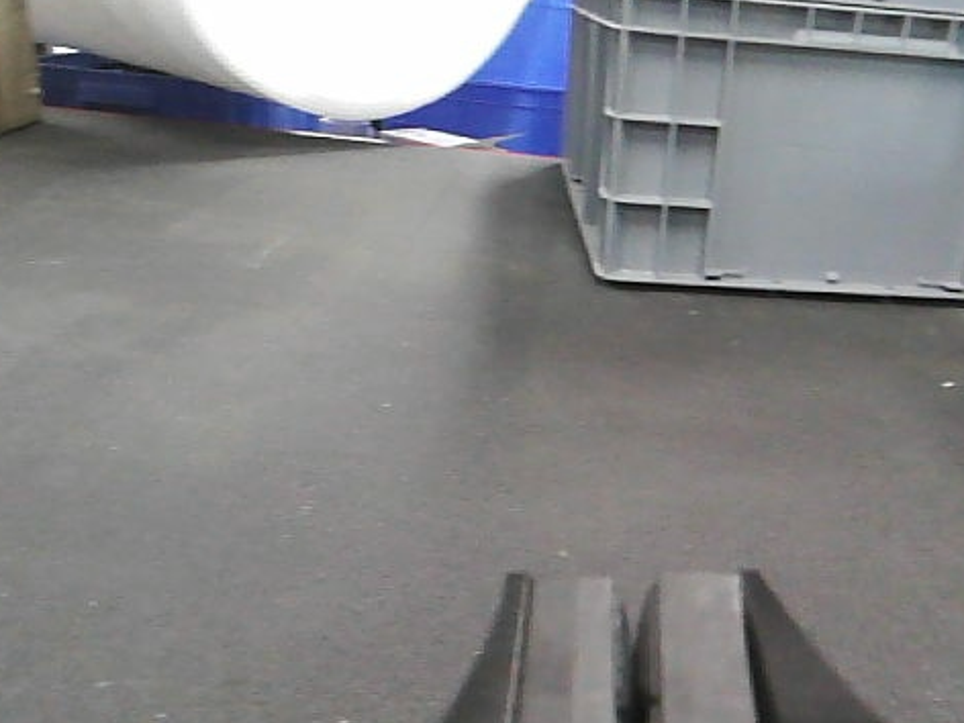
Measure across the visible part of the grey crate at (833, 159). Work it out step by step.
Actual size ≈ 21.9 cm
Endpoints: (821, 290), (847, 7)
Size in the image = √((847 − 821)² + (290 − 7)²) = 284 px
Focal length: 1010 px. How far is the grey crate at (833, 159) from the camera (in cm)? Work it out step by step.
Distance = focal length × actual size ÷ size in the image = 1010 × 21.9 ÷ 284 = 77.9 cm
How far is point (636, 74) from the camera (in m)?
0.768
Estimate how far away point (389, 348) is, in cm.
65.7
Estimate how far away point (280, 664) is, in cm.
36.3
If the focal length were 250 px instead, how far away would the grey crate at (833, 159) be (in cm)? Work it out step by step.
Distance = focal length × actual size ÷ size in the image = 250 × 21.9 ÷ 284 = 19.3 cm
